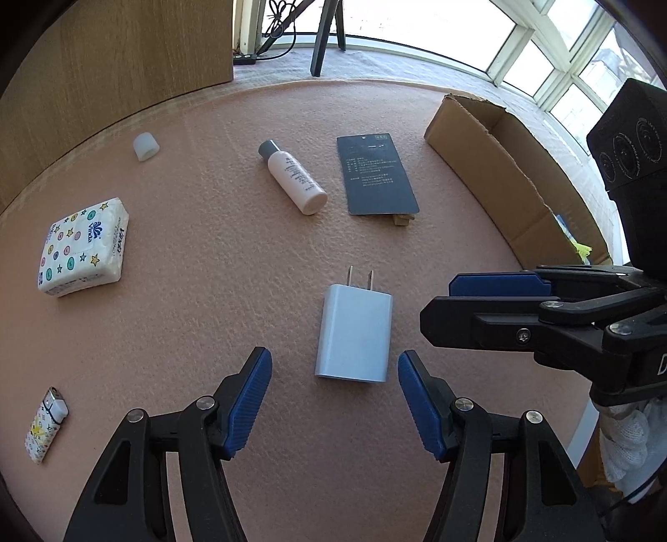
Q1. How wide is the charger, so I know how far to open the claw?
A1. My estimate is 1.4 in.

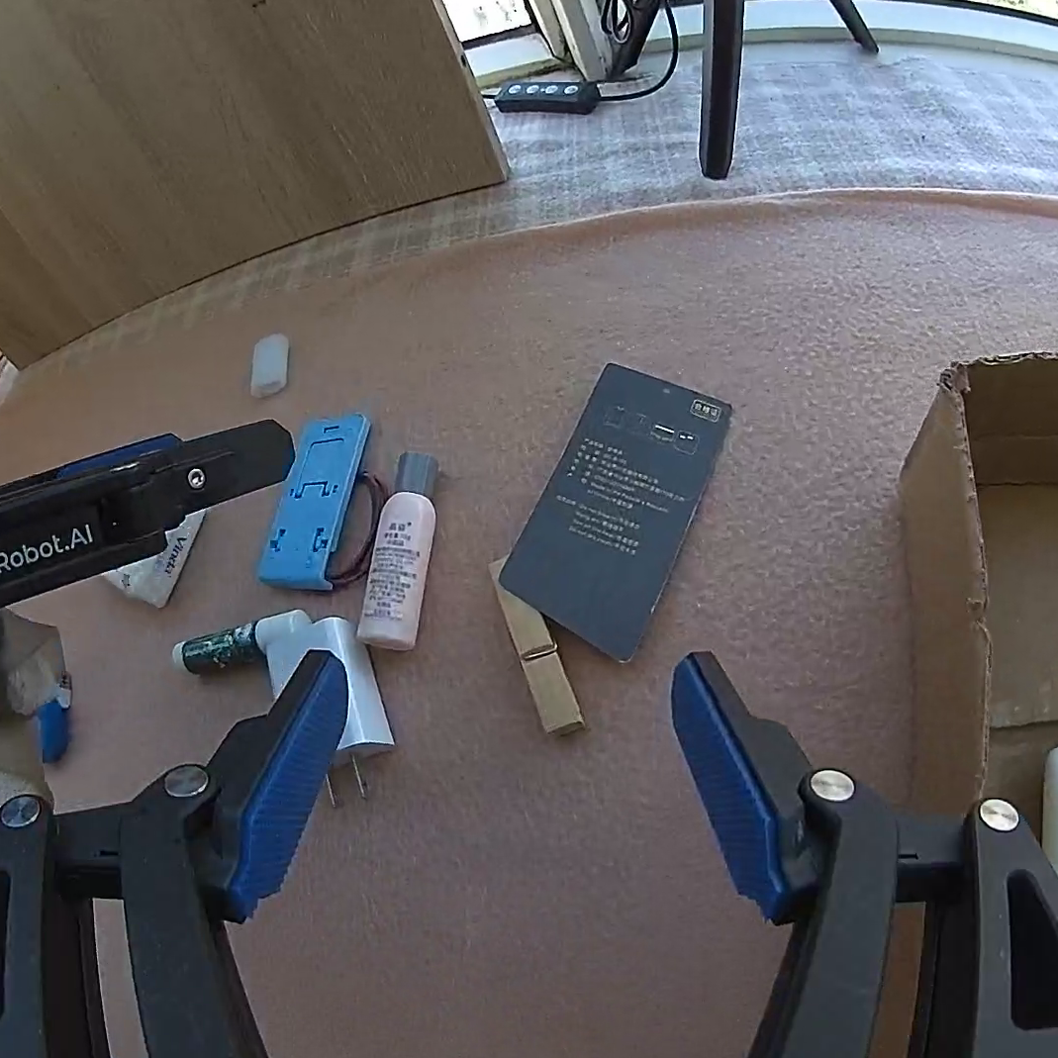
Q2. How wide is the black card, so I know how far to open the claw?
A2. My estimate is 1.9 in.

